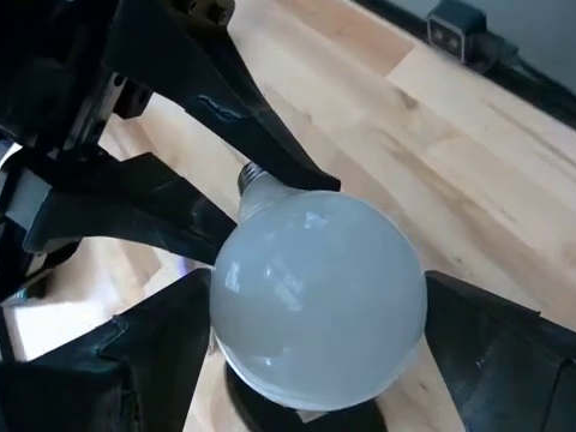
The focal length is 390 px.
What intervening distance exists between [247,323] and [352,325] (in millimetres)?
25

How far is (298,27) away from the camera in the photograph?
51.2cm

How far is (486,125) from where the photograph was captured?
369 millimetres

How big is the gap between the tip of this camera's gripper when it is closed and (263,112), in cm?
5.3

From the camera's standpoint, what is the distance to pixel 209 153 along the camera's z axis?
20.88 inches

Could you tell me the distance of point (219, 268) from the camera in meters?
0.099

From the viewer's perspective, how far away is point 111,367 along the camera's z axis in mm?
57

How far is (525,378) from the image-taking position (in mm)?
65

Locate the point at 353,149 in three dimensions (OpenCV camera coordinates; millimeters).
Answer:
(72, -73, 428)

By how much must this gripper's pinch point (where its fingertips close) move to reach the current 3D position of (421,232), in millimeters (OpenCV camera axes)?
(119, -5, 264)

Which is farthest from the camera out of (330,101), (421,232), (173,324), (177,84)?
(330,101)

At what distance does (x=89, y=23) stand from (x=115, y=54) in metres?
0.018

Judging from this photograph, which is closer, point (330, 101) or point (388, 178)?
point (388, 178)

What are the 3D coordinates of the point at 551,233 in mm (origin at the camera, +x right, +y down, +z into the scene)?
(221, 15, 324)

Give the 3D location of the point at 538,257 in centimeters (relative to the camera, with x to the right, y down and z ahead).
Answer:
(21.0, 3.5, 32.4)

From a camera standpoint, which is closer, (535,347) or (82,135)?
(535,347)

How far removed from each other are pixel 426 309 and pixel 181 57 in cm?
9.2

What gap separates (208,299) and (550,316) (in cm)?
31.9

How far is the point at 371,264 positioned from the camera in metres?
0.092

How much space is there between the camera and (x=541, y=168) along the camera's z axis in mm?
339

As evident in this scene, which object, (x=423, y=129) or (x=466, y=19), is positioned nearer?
(x=466, y=19)

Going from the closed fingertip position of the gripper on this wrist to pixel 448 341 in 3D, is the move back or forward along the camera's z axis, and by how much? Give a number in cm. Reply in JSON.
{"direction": "back", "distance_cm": 2.0}

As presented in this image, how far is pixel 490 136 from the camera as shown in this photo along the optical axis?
1.198ft

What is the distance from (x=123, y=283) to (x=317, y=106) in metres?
0.361

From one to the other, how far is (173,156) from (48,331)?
1.121ft

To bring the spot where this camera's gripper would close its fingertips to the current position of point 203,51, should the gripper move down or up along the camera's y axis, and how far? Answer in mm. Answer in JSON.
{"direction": "up", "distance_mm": 65}

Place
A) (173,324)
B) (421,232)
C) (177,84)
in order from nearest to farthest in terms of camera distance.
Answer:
(173,324)
(177,84)
(421,232)
